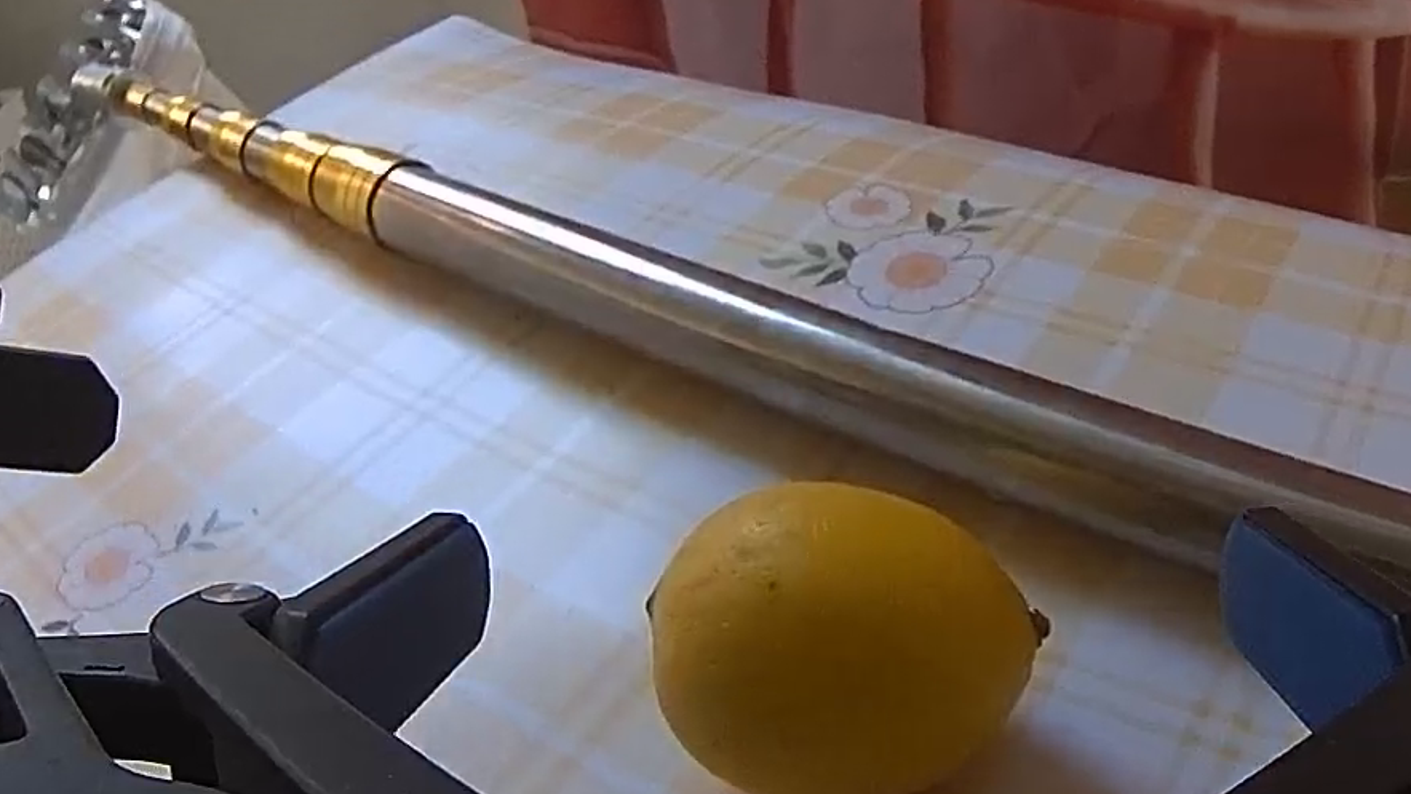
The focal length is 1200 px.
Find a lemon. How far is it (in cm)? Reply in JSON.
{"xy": [844, 643], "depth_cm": 16.9}
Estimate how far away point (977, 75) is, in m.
0.749
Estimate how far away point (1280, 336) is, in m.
0.294
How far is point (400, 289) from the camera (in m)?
0.349
